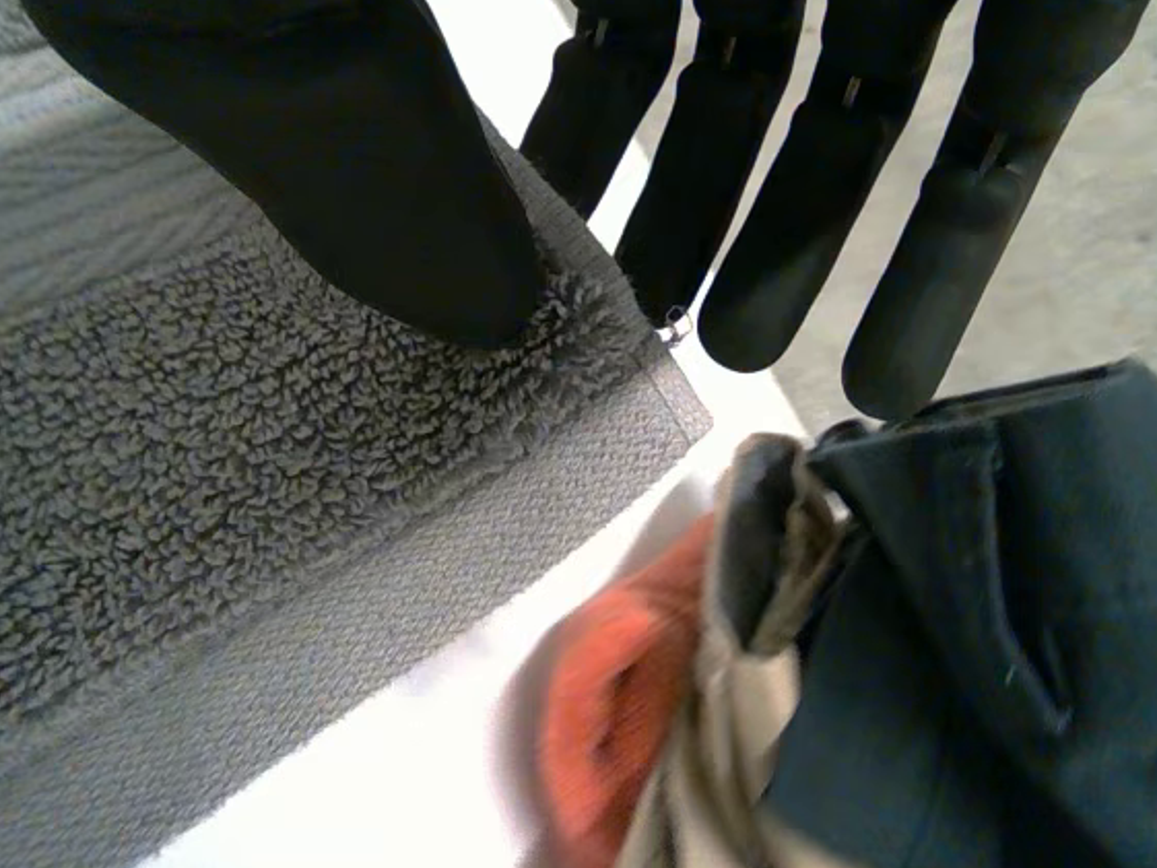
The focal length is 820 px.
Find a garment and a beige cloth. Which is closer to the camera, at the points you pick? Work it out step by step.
Garment: pixel (627, 646), depth ≈ 21.4 cm
Beige cloth: pixel (700, 838), depth ≈ 17.8 cm
Compare the depths: 17.8 < 21.4
Answer: beige cloth
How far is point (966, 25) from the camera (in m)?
0.491
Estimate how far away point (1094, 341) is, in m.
0.513
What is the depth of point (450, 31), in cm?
41.6
